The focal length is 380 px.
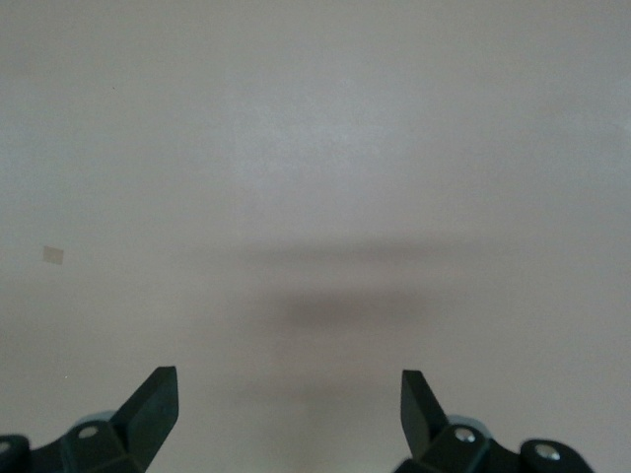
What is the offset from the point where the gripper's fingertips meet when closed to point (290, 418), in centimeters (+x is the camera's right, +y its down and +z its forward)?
(-3.2, 22.1, 42.6)

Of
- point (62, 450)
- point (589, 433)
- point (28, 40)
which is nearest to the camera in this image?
point (62, 450)

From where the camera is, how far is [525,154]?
1.735 feet

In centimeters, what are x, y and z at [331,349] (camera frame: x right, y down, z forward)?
(2.1, 16.7, 57.3)

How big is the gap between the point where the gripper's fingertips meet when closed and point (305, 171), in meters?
0.40

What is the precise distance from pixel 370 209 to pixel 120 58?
0.41m

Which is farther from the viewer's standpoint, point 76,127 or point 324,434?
point 324,434

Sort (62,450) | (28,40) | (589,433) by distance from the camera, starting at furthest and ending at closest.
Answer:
(589,433) → (28,40) → (62,450)

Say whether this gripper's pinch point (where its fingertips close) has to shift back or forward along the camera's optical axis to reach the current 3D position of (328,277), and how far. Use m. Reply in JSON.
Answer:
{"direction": "forward", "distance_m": 0.394}

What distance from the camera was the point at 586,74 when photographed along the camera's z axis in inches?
20.18

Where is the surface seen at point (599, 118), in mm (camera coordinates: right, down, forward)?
(388, -164, 520)

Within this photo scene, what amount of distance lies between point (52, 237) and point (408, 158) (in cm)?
53.1

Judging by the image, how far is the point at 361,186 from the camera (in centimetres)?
53.9

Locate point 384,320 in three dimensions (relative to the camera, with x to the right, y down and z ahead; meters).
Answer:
(0.098, 0.123, 0.565)

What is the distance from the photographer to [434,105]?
523 millimetres

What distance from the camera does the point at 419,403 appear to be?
0.398 ft

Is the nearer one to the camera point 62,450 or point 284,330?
point 62,450

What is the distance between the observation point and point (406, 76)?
1.700 ft

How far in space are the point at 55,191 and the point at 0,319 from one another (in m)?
0.22

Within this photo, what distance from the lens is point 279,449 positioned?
598mm

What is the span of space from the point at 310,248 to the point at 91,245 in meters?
0.32

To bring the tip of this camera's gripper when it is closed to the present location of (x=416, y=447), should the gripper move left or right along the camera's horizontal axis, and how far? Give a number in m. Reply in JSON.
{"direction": "right", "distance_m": 0.044}

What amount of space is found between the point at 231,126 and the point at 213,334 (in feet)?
1.00

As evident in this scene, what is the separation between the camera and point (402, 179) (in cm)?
53.7

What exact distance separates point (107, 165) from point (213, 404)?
1.285 feet

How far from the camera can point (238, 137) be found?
1.750 ft

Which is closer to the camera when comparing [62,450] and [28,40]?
[62,450]
